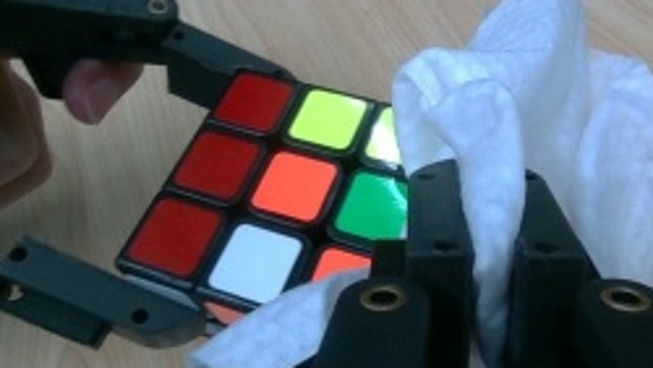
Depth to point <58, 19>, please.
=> approx. 153 millimetres
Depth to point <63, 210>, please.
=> approx. 300 millimetres
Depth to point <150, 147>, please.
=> approx. 306 millimetres
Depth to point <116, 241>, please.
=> approx. 274 millimetres
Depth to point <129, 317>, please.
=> approx. 122 millimetres
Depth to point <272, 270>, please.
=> approx. 118 millimetres
